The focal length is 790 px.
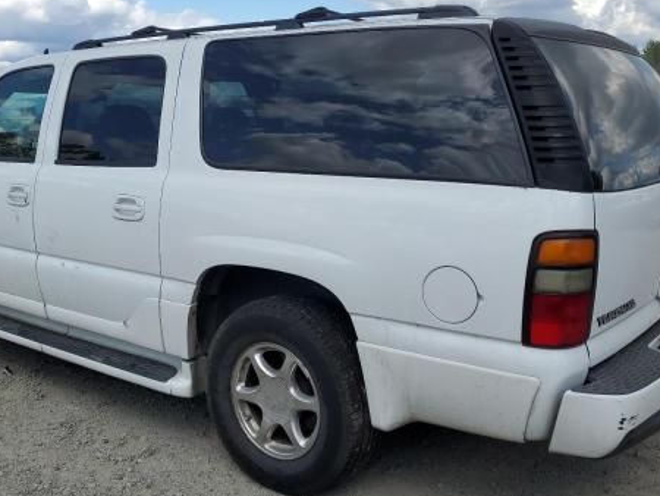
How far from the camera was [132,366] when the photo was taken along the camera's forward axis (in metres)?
3.75

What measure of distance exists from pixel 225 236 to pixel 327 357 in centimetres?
68

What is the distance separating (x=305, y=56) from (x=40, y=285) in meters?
1.96

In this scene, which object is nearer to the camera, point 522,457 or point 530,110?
point 530,110

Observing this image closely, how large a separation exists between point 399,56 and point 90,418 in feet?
8.12

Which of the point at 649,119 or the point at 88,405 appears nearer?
the point at 649,119

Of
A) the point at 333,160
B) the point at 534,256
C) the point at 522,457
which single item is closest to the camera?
the point at 534,256

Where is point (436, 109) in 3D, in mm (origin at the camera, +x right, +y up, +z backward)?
(381, 498, -2855)

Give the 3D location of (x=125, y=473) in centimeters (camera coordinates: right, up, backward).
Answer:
(-92, -101, -349)

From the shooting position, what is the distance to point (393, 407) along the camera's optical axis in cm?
294

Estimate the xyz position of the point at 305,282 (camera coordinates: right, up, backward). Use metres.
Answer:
(-0.10, -0.14, -3.25)

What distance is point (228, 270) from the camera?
344 cm

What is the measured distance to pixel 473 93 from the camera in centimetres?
280

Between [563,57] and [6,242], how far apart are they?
306cm

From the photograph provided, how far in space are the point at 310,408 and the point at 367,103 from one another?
1.24 metres

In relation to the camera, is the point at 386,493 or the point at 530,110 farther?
the point at 386,493

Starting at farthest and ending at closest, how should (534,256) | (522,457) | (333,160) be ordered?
(522,457) → (333,160) → (534,256)

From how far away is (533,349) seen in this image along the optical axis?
2.64m

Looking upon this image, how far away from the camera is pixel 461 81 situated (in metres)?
2.83

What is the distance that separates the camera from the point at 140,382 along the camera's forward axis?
12.0ft

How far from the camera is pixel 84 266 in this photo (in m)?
3.86

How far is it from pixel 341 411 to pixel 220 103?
4.73ft

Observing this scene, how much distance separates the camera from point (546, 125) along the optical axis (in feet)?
8.76
